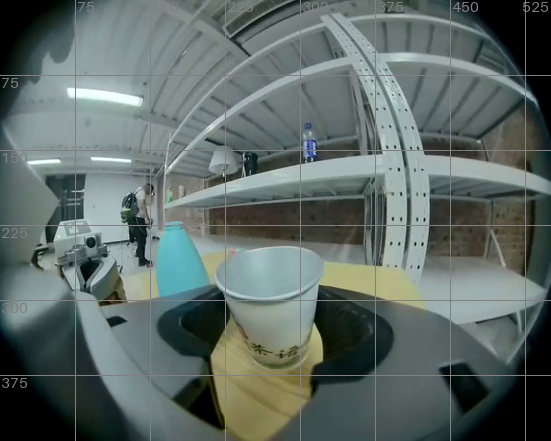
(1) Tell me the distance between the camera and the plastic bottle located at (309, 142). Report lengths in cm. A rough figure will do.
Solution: 45 cm
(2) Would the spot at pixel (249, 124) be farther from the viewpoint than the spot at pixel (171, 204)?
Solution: no
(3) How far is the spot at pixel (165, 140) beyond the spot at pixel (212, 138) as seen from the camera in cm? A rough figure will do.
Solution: 169 cm
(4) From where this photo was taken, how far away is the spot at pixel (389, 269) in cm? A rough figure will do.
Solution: 25 cm
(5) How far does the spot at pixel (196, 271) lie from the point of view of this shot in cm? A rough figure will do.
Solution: 16 cm
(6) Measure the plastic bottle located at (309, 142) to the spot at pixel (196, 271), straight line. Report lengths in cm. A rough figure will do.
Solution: 54 cm
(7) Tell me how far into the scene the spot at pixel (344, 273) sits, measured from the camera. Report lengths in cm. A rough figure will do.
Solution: 28 cm
